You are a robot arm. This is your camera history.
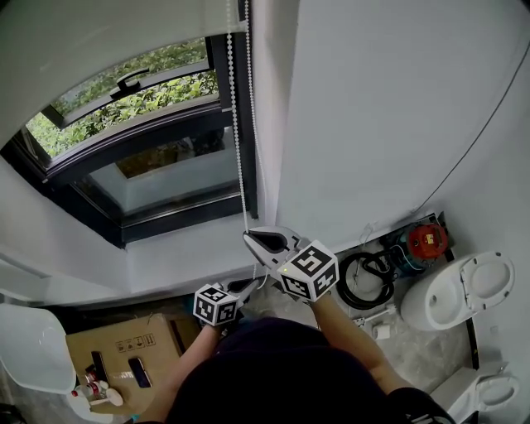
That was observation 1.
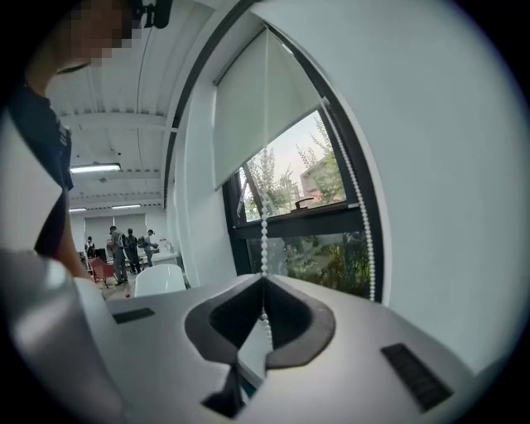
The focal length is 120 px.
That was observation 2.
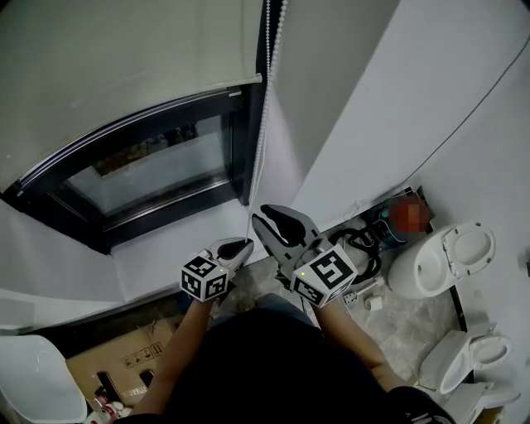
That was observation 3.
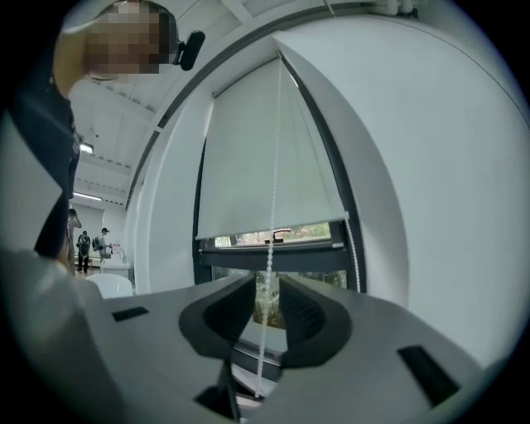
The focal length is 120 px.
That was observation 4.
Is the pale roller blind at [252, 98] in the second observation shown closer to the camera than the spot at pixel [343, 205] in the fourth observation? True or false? False
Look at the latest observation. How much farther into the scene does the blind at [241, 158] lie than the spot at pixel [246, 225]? Approximately 74 mm
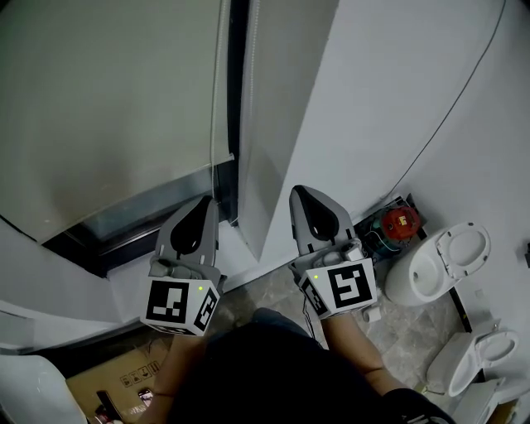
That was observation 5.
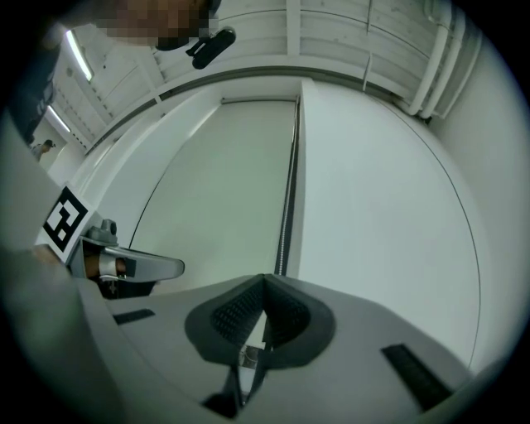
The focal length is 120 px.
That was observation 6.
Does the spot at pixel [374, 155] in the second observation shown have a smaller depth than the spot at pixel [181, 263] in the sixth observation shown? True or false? False
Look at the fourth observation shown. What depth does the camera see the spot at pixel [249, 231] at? Approximately 466 mm
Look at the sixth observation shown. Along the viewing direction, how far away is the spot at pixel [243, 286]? Approximately 84 mm
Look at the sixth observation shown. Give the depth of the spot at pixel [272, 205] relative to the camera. Approximately 479 mm
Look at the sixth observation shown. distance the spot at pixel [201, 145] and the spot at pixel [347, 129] Approximately 785 mm
